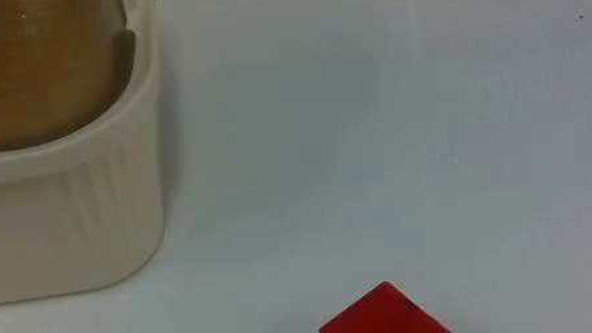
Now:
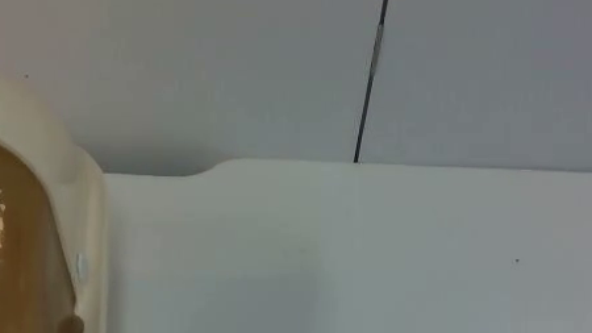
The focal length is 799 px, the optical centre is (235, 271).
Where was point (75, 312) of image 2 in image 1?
[127, 27]
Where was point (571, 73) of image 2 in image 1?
out of view
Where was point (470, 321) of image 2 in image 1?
[536, 73]
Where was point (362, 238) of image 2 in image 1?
[417, 18]
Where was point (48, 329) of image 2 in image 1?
[101, 24]
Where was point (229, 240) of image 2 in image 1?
[281, 35]
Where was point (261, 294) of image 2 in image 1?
[317, 74]
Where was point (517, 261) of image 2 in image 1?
[582, 18]
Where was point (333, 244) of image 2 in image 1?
[388, 26]
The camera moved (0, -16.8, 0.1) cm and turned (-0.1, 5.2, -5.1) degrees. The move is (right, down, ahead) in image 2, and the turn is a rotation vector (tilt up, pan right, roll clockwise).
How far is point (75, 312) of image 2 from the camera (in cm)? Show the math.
In image 1: (127, 27)
Lens distortion: small
Corrected for the turn = (127, 27) rotated by (0.1, -5.2, 5.1) degrees = (75, 10)
Shift in y = 10 - 312 = -302 px
Pixels from centre = 10 - 271 = -261 px
Depth = (focal length * move down - pixels from centre * move ahead) / shift = (799 * (-16.8) - (-261) * 0.1) / (-302) = (-13423.2 - (-26.1)) / (-302) = -13397.1 / (-302) = 44.4 cm
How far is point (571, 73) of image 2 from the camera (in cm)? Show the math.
In image 1: out of view, so can't triangulate
Depth: about 63.9 cm
